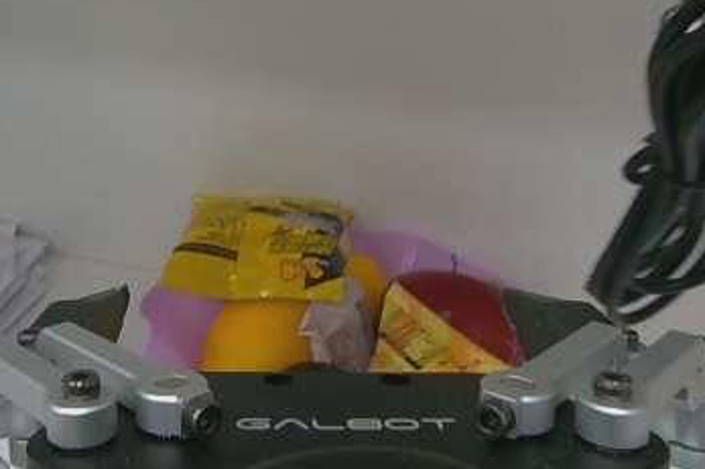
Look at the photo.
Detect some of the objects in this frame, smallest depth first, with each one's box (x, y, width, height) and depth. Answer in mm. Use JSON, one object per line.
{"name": "orange fruit", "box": [201, 300, 110, 72], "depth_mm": 428}
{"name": "yellow patterned packet", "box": [163, 195, 188, 108], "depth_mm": 470}

